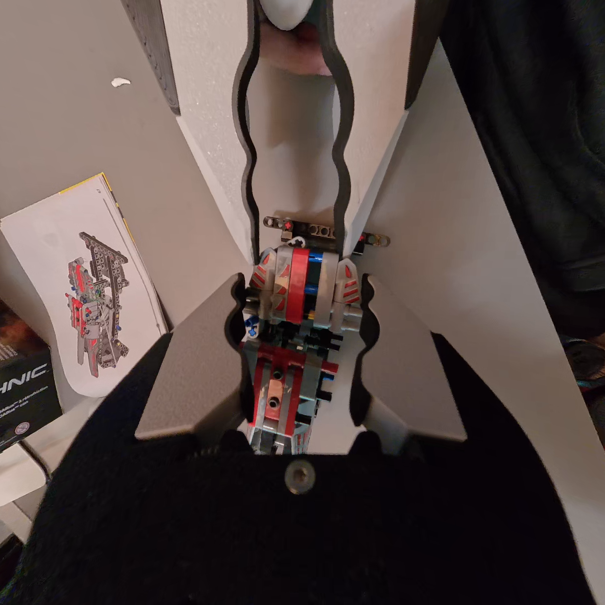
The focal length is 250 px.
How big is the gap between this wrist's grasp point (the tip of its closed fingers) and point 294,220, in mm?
52

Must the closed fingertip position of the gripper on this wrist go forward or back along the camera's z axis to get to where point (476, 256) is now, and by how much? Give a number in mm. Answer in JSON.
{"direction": "forward", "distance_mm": 22}

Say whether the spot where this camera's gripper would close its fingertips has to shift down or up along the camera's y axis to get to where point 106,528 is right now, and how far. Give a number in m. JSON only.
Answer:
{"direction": "down", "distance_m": 0.054}

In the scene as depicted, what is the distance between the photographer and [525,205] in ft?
0.56

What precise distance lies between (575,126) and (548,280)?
11.6 cm

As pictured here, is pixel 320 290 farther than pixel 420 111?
No

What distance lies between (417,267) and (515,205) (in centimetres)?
7.5

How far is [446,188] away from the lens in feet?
0.55

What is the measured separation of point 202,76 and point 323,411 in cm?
23.6

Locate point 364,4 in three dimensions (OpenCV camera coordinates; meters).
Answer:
(0.018, -0.087, 0.074)

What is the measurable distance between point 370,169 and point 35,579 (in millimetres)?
132

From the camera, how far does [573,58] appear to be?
0.13 m

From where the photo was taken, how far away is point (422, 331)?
0.09 meters

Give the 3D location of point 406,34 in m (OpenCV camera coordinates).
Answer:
(0.032, -0.083, 0.078)

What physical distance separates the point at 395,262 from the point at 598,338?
800 millimetres

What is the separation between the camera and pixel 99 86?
0.610 ft

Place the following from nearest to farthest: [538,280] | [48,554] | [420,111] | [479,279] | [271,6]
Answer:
[48,554]
[271,6]
[420,111]
[479,279]
[538,280]

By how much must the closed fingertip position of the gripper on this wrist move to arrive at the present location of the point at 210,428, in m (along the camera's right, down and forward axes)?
(-0.023, 0.046, -0.088)

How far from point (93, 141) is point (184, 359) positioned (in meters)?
0.23

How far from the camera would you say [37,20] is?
0.18 metres

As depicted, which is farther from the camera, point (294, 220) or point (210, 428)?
point (294, 220)

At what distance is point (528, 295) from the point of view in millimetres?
176

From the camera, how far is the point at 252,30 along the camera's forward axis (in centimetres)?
7.6

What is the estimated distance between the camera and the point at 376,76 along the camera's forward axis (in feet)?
0.27

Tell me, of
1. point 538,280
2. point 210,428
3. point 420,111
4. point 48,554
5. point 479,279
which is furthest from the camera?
point 538,280

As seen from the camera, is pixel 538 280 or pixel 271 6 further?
pixel 538 280

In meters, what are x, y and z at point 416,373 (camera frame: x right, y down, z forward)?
(0.035, 0.021, 0.077)
